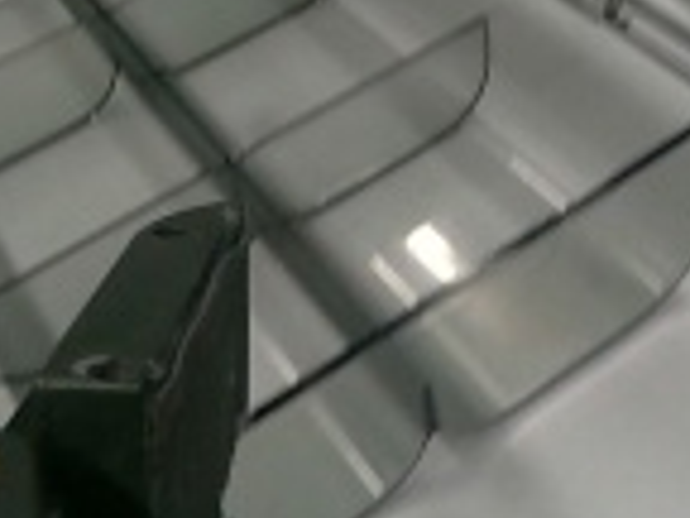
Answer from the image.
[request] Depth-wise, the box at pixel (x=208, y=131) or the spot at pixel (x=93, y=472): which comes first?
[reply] the spot at pixel (x=93, y=472)
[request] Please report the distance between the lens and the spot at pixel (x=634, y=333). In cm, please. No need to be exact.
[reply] Depth: 18 cm.
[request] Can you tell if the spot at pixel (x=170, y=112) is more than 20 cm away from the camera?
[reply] yes
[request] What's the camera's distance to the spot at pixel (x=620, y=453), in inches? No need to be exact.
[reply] About 7 in.
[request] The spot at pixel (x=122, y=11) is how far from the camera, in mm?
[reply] Its depth is about 229 mm.
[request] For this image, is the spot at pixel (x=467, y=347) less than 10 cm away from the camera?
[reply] no
